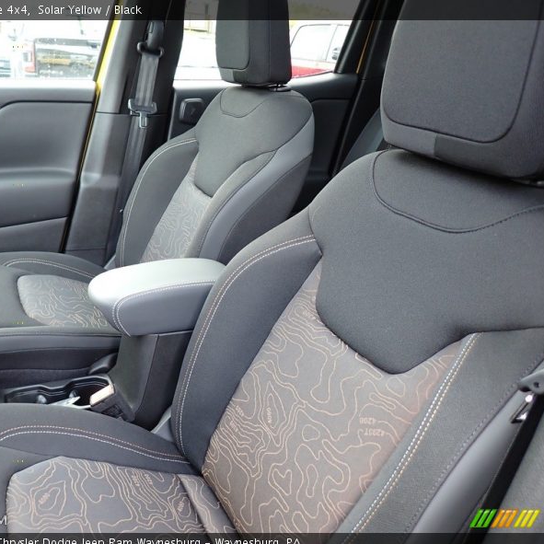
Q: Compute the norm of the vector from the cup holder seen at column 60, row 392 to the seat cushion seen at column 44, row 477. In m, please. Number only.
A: 0.4
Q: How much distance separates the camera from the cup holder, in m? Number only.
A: 1.7
